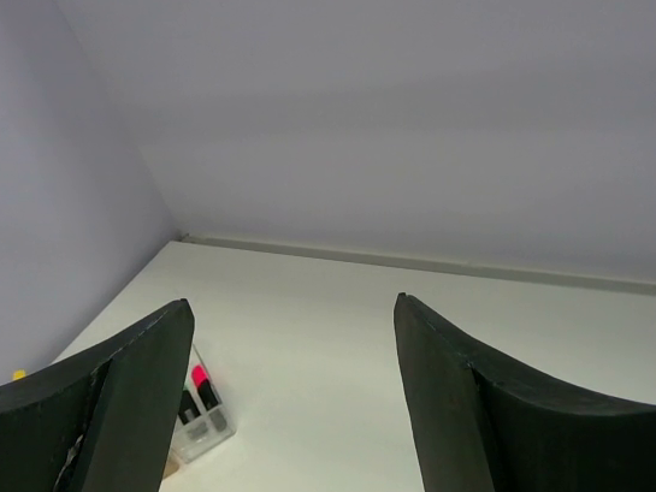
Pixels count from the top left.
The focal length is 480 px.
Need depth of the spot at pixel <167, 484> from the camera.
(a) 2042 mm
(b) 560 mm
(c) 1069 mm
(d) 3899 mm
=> (b) 560 mm
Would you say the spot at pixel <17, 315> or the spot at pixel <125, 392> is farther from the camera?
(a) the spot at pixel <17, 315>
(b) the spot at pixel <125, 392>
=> (a) the spot at pixel <17, 315>
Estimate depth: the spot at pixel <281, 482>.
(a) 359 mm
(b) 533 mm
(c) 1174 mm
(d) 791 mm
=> (b) 533 mm
